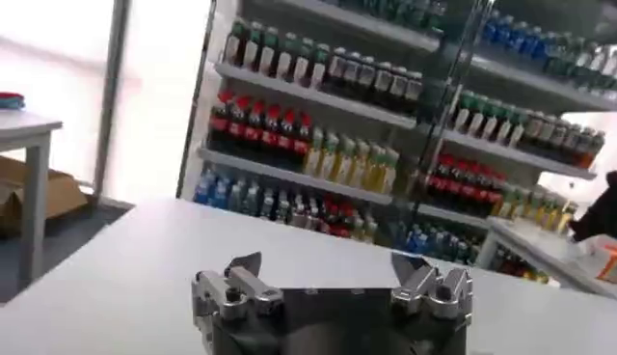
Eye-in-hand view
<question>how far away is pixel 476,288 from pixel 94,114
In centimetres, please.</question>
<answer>roughly 209.4 cm</answer>
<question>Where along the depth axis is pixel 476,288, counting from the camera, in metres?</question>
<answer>roughly 0.620 m</answer>
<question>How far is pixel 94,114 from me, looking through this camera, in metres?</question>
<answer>roughly 1.848 m</answer>
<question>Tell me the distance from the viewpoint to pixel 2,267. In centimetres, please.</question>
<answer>roughly 134.3 cm</answer>
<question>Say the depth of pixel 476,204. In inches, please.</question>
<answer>roughly 61.0 in</answer>
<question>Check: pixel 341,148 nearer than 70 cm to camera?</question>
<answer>no</answer>
